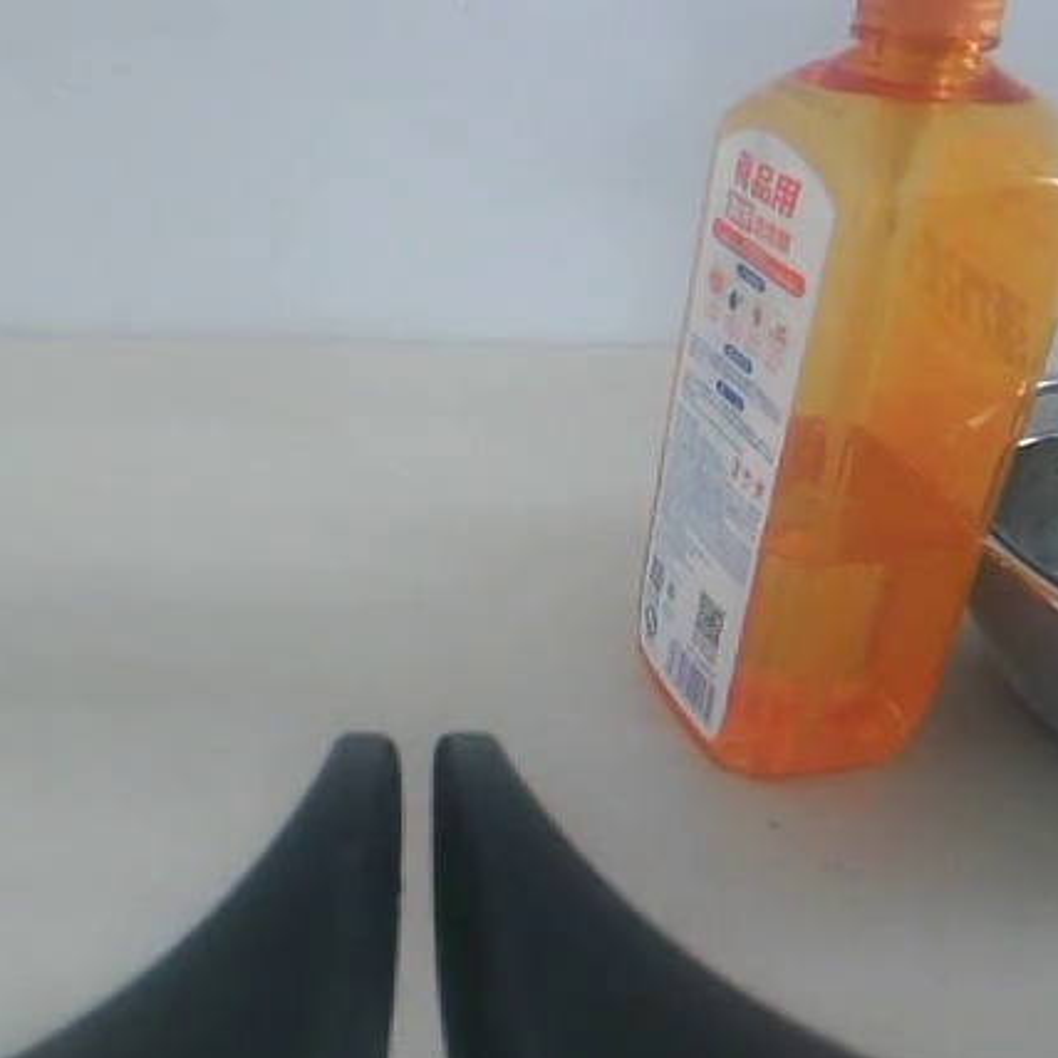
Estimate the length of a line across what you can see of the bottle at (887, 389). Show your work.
True size ≈ 9.9 cm
Endpoints: (682, 349), (1025, 417)
Size in pixels = √((1025 - 682)² + (417 - 349)²) = 350 px
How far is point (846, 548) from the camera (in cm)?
35.2
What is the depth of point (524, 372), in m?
0.65
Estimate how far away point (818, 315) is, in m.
0.32
